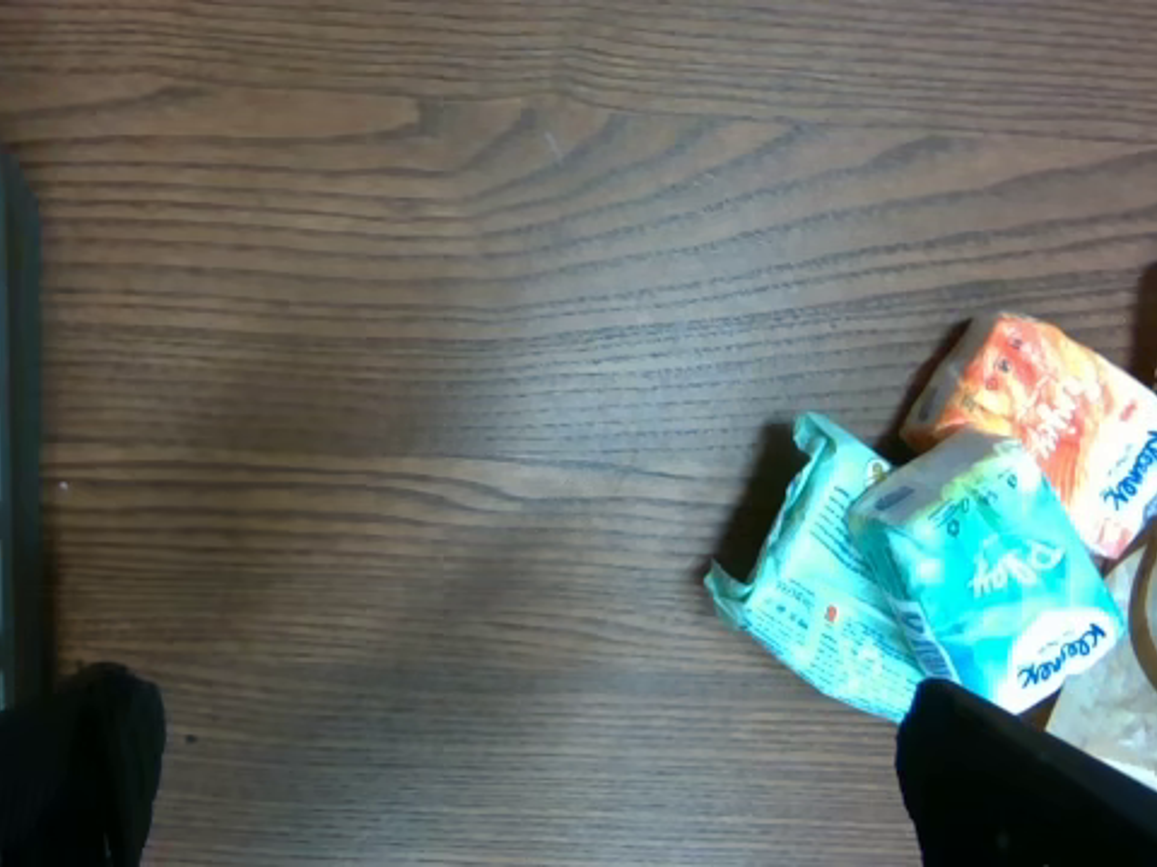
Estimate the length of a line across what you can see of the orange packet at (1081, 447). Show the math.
Physical size ≈ 7.9 cm
Opposite edges: (943, 362), (1156, 494)
Size in the image = √((1156 - 943)² + (494 - 362)²) = 251 px
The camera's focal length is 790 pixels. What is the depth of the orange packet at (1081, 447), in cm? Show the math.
Depth = focal length · physical size / size in the image = 790 · 7.9 / 251 = 24.9 cm
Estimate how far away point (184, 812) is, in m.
0.264
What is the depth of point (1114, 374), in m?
0.250
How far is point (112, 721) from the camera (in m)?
0.088
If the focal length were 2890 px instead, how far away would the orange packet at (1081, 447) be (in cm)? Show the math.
Depth = focal length · physical size / size in the image = 2890 · 7.9 / 251 = 91.0 cm
